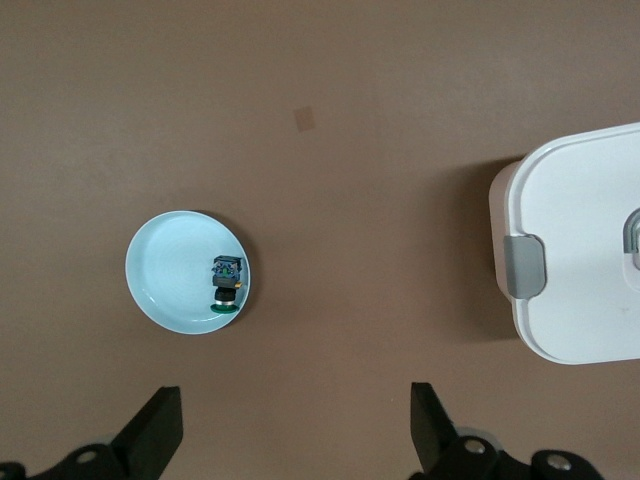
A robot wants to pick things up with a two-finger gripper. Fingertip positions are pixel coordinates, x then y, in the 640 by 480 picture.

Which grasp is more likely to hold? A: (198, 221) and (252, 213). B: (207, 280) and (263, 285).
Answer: B

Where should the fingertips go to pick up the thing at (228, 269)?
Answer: [[205, 277], [259, 303]]

